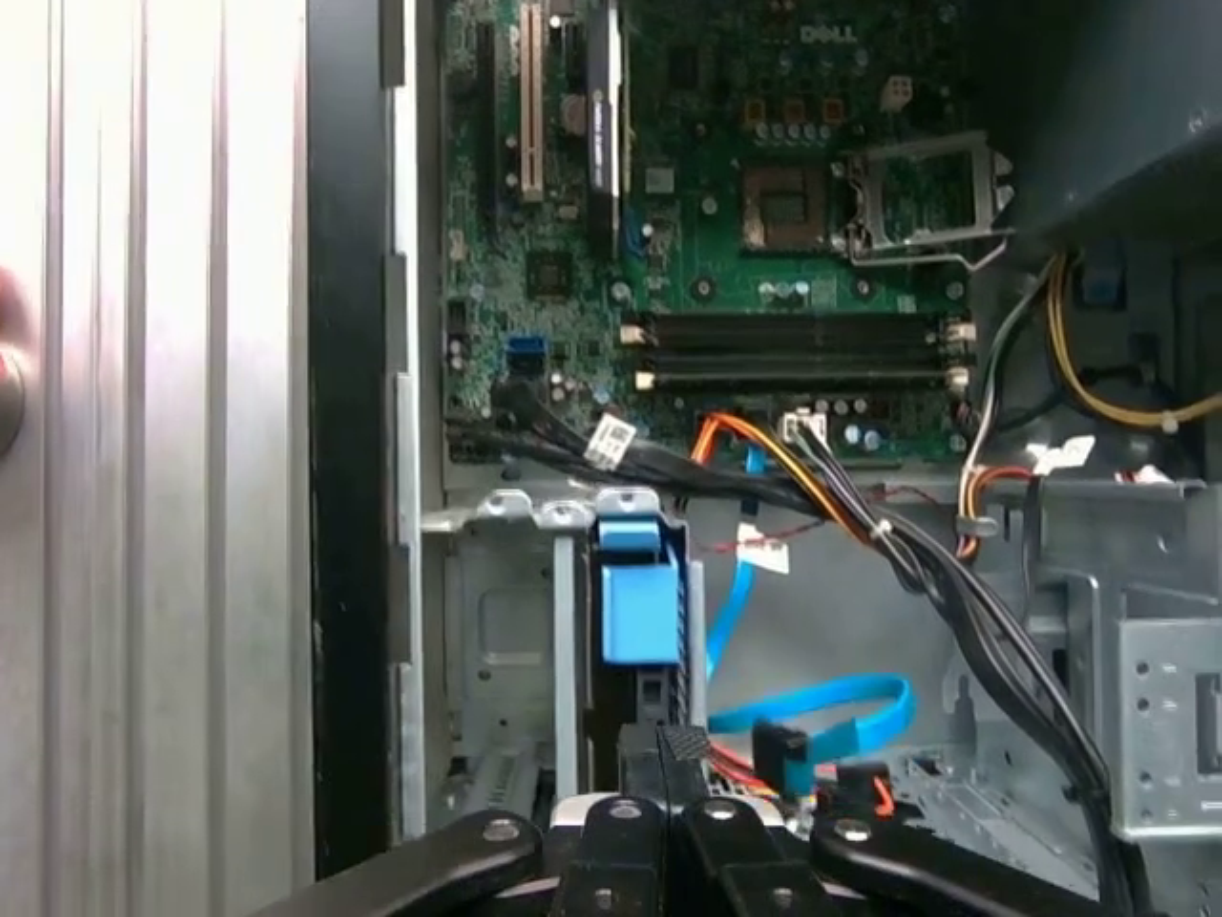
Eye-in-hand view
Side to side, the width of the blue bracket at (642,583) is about 2.2 centimetres.
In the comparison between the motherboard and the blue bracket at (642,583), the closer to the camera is the blue bracket.
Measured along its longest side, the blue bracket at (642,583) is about 4.0 centimetres.
